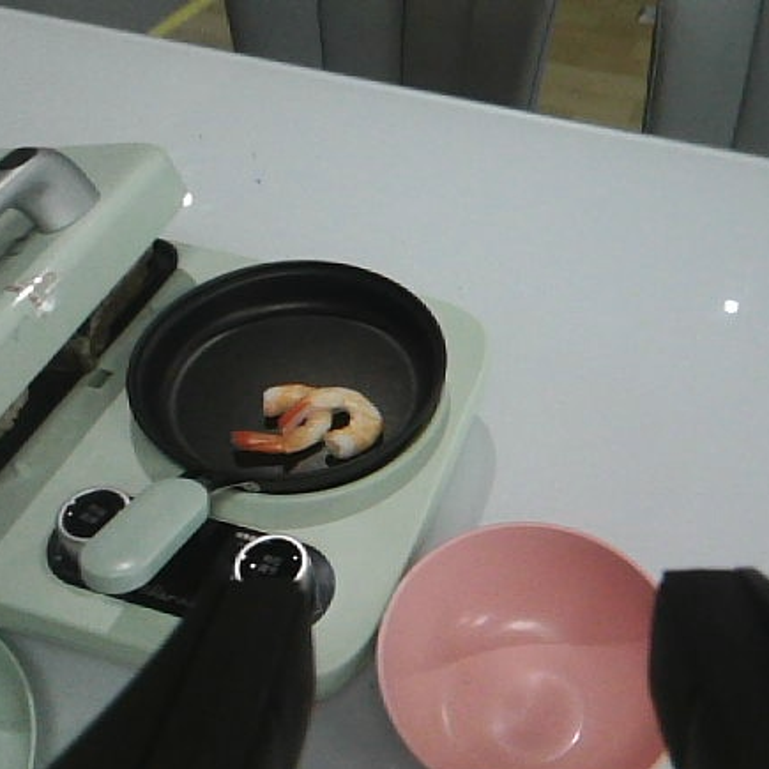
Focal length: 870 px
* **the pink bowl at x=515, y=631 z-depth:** 415 millimetres
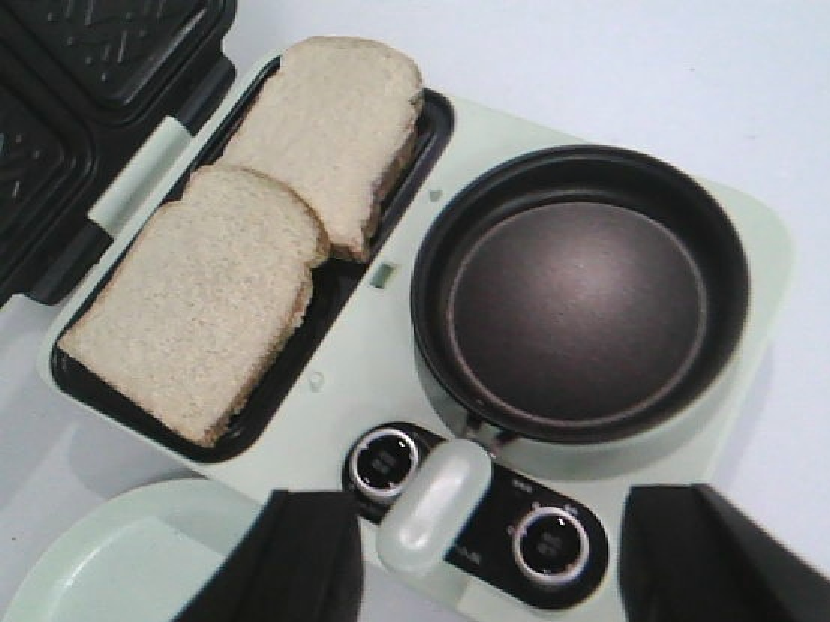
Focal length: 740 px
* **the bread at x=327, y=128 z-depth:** 417 millimetres
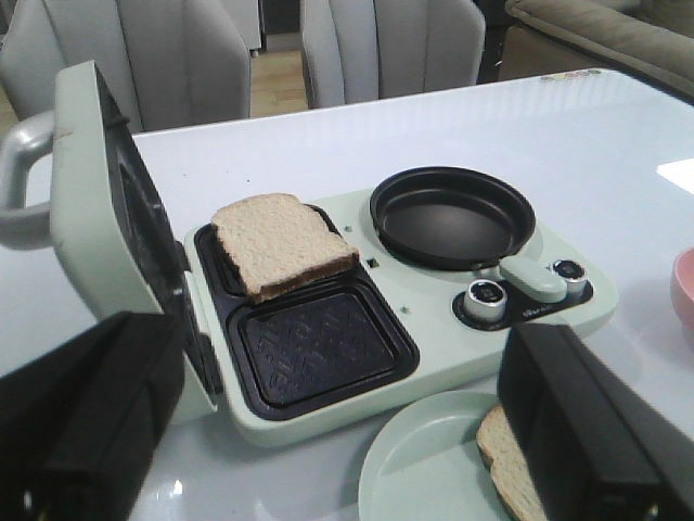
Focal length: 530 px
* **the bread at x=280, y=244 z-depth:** 488 millimetres
